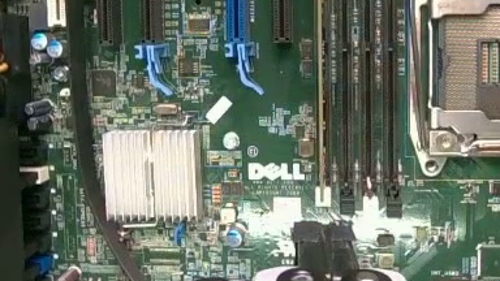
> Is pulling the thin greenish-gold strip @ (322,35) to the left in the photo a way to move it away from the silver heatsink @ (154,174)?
no
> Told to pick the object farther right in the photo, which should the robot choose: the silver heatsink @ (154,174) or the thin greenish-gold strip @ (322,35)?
the thin greenish-gold strip
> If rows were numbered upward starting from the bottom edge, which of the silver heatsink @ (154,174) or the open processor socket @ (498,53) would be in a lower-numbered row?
the silver heatsink
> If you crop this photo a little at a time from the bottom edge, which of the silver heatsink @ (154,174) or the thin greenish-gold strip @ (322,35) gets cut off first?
the silver heatsink
